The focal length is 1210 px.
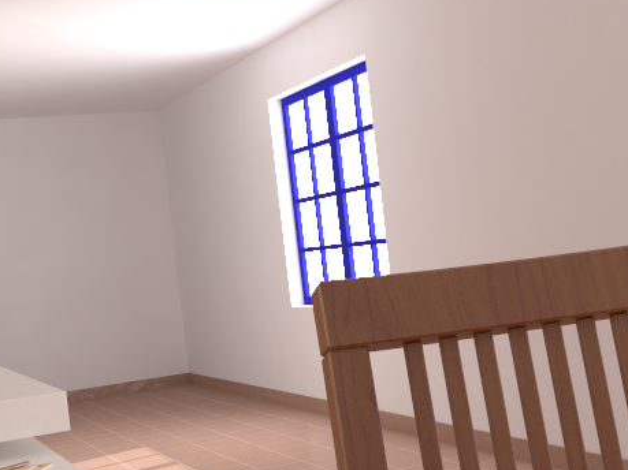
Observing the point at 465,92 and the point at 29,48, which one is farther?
the point at 29,48

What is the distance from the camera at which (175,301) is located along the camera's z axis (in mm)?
11188

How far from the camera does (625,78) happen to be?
4547 mm

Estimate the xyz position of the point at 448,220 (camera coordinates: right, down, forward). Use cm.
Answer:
(67, -7, 606)

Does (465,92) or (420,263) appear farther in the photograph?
(420,263)

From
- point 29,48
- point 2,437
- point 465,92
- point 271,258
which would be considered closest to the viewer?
point 2,437

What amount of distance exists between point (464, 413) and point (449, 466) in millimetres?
4786

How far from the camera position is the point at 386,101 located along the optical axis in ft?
21.7

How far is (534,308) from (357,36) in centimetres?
600

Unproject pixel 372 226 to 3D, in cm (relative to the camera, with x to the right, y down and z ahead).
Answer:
(35, -5, 724)

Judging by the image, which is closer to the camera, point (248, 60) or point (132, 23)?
point (132, 23)

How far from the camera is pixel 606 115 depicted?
15.4 feet

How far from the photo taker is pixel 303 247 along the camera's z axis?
27.4 ft

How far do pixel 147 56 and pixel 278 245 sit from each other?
1551mm

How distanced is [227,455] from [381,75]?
227 cm

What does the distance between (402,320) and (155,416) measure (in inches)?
326

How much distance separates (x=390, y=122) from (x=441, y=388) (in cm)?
146

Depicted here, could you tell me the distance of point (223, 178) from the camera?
9.57m

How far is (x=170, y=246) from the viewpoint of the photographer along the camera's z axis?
11.2 meters

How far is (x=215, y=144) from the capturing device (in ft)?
31.8

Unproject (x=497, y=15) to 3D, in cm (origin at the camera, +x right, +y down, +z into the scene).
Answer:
(82, -99, 540)

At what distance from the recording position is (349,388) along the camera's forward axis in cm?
95

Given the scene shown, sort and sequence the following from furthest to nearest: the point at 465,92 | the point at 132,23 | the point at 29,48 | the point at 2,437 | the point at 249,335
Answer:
1. the point at 249,335
2. the point at 29,48
3. the point at 132,23
4. the point at 465,92
5. the point at 2,437
